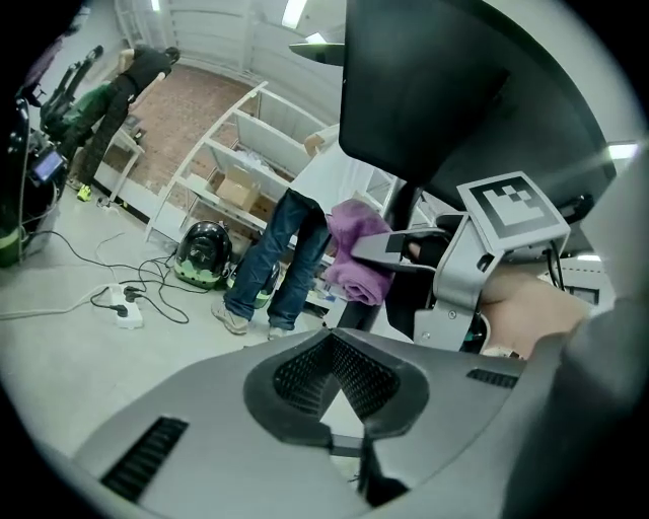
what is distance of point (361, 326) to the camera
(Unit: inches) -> approximately 7.7 inches
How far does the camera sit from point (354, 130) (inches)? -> approximately 7.1 inches
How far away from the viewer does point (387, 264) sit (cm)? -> approximately 13.1 centimeters
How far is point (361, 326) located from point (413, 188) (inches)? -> approximately 9.4 inches
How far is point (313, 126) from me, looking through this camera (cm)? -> approximately 144.6 centimeters
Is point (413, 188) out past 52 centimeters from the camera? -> no
